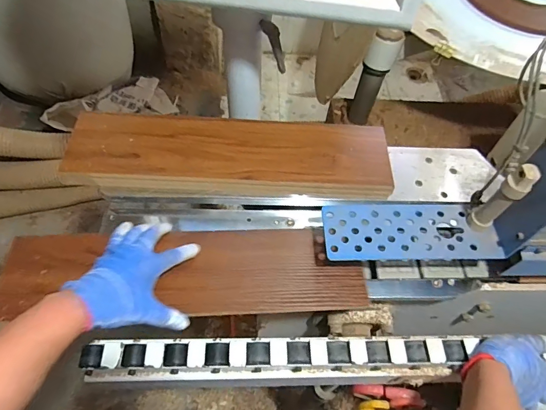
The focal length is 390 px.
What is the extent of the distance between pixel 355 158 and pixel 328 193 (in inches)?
2.78

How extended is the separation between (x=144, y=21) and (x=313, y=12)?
81.08 inches

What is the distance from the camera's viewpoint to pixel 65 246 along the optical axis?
1.696 ft

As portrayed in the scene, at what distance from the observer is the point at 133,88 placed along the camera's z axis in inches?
72.27

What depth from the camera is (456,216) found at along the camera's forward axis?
530 millimetres

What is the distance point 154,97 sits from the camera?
186.5 centimetres

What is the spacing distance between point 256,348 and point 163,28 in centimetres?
185.6

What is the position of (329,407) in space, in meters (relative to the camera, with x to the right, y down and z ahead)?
(0.189, 0.673, 1.306)

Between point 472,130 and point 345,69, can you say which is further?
point 472,130

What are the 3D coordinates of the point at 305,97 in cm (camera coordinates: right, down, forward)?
(18.0, -59.3, 216.2)

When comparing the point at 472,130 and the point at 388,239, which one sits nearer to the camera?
the point at 388,239

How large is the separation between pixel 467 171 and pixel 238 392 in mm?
1044

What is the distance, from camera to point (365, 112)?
1104 millimetres

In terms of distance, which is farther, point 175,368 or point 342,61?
point 342,61

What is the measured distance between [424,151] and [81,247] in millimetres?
537

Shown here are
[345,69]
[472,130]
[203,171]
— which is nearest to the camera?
[203,171]

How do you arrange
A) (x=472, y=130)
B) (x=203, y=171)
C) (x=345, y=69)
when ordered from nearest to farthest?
1. (x=203, y=171)
2. (x=345, y=69)
3. (x=472, y=130)

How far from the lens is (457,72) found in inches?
94.93

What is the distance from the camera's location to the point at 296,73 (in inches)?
85.67

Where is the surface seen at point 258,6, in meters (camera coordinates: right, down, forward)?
(-0.018, -0.242, 0.478)

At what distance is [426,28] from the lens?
0.903m

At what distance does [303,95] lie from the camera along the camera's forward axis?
215.3 cm

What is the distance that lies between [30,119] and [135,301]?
179.8 cm
